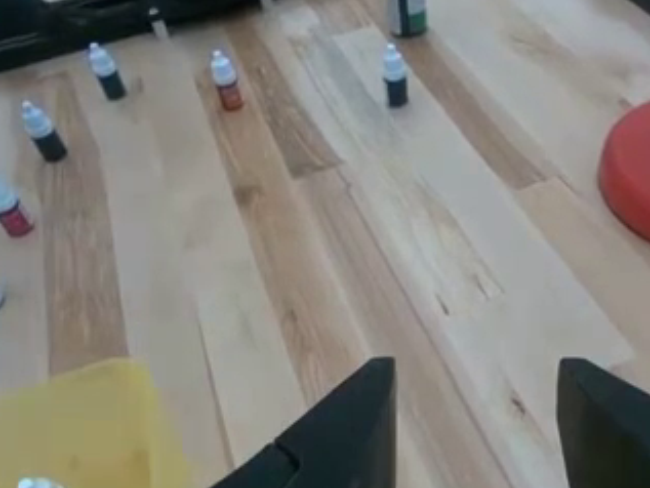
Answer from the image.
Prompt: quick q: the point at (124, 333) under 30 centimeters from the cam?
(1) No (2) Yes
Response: 1

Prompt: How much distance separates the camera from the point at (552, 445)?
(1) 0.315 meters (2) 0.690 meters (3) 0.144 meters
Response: 1

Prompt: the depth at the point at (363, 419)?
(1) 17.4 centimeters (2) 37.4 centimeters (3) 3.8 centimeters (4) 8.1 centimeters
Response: 4

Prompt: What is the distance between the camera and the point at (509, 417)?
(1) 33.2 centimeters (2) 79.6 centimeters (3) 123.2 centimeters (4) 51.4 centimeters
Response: 1

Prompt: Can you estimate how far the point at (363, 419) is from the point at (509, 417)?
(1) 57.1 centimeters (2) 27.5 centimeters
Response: 2

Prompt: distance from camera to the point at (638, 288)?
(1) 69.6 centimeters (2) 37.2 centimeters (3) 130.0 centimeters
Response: 2

